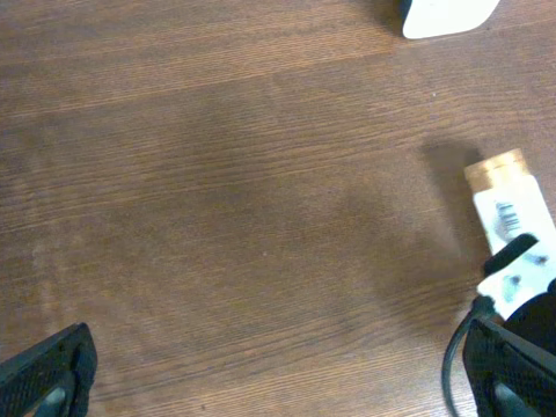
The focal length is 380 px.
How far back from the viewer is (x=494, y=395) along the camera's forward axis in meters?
0.078

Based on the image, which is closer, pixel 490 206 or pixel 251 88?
pixel 490 206

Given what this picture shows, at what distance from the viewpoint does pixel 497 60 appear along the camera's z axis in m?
0.384

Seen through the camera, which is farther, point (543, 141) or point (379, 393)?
point (543, 141)

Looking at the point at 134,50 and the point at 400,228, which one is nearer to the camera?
the point at 400,228

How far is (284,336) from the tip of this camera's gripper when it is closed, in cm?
25.2

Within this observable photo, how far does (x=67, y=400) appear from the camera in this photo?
0.088 meters

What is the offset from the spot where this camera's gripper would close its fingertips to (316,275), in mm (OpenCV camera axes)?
(35, 27, 248)

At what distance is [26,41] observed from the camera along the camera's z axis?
0.381 metres

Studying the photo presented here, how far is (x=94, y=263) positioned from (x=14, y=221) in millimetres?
86

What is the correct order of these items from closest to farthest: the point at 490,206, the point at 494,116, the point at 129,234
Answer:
the point at 490,206 < the point at 129,234 < the point at 494,116

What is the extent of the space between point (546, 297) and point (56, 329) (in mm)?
366

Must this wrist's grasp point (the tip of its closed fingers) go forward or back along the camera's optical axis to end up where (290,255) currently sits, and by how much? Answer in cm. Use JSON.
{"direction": "forward", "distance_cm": 25.1}

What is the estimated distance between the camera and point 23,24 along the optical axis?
384 mm

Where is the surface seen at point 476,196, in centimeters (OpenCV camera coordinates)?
(17.4, -1.1, 32.6)

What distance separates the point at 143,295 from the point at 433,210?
281mm

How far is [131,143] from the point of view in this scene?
1.193 ft

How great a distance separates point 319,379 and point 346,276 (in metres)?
0.093

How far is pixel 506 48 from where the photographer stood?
0.386 metres

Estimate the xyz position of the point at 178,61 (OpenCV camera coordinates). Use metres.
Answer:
(-0.100, -0.147, 0.379)

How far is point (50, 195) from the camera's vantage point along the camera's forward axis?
354mm

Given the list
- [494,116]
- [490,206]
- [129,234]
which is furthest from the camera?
[494,116]

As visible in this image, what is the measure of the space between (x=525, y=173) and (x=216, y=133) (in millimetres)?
282

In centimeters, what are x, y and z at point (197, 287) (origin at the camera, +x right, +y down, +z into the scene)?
(-7.3, 7.2, 34.1)

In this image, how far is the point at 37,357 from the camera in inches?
3.11

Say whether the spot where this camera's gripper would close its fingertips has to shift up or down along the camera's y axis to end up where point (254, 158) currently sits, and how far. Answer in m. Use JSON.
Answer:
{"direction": "up", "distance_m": 0.082}

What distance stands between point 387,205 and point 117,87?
0.288 meters
